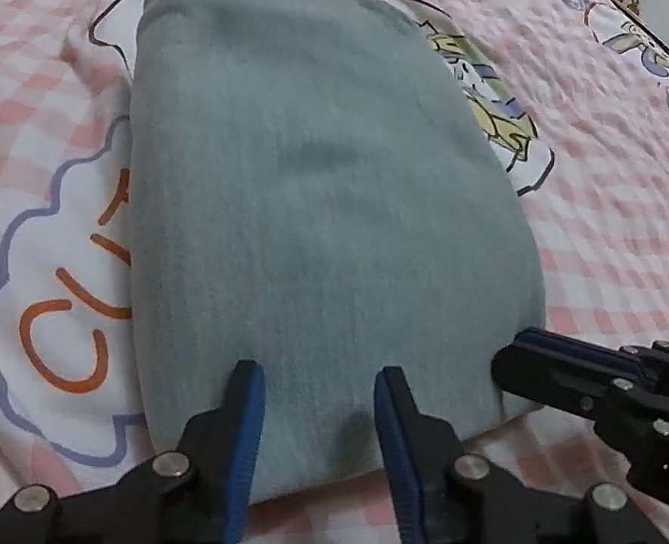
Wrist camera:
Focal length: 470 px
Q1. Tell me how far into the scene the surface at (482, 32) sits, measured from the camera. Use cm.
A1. I'd estimate 40.0 cm.

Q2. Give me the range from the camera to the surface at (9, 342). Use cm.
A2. Around 10.8 cm.

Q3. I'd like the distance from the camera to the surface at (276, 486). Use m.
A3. The depth is 0.110 m.

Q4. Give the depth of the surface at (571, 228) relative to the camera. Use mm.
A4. 263 mm, roughly.

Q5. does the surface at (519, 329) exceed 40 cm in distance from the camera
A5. No.

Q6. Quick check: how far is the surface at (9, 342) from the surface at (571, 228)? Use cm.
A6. That's roughly 28.9 cm.

